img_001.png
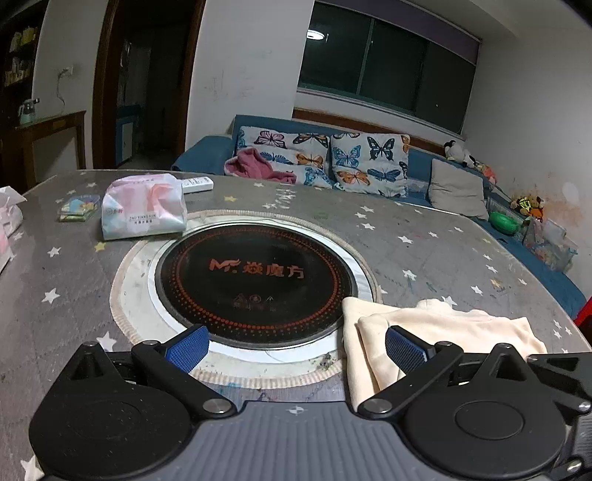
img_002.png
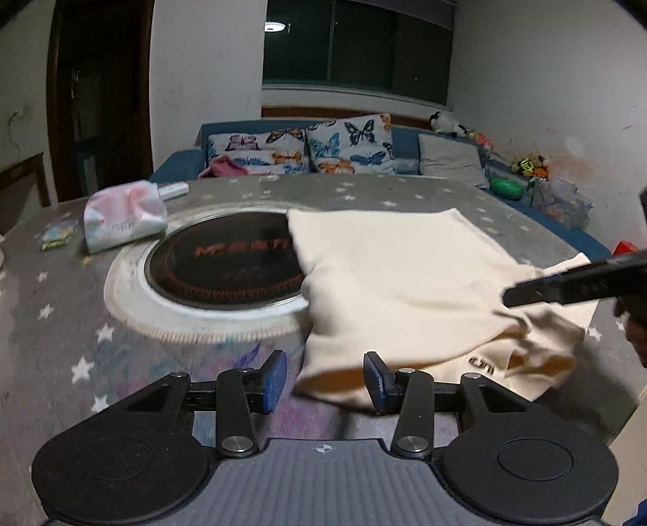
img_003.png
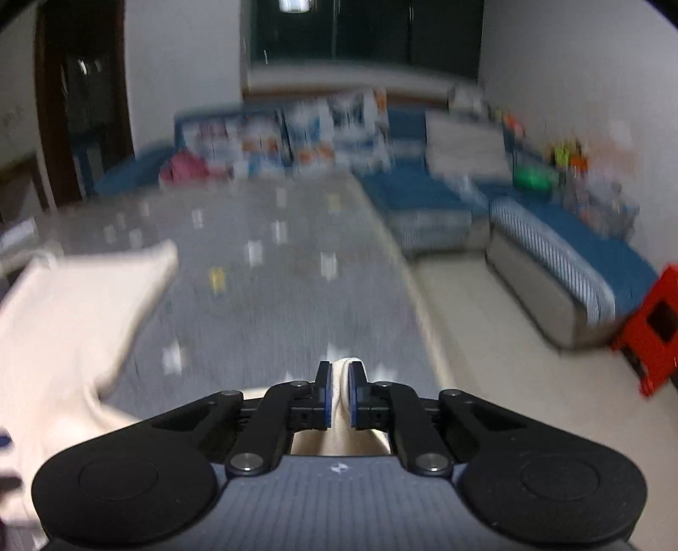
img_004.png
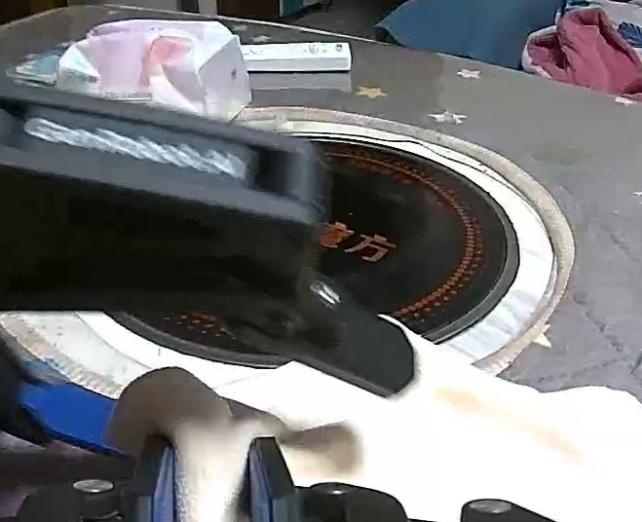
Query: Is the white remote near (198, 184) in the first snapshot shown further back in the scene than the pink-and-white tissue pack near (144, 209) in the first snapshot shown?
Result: yep
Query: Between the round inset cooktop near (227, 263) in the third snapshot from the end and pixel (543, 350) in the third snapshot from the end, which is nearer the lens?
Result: pixel (543, 350) in the third snapshot from the end
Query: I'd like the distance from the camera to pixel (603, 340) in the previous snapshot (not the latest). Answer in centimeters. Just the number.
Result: 105.6
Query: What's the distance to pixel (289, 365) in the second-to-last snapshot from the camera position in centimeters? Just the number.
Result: 22.5
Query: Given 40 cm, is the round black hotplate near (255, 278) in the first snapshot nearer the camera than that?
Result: yep
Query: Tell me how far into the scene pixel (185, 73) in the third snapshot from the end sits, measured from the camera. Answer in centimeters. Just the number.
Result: 145.5
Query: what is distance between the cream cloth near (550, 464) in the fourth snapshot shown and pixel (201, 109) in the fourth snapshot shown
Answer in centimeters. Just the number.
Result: 33.2
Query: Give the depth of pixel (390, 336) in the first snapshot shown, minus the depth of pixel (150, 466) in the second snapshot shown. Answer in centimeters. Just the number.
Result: 7.7
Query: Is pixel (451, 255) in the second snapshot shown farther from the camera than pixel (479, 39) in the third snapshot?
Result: nope
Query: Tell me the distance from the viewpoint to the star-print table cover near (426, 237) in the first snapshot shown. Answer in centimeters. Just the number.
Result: 49.5
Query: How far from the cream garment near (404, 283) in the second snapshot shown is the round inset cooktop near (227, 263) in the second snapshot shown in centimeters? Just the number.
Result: 19.1
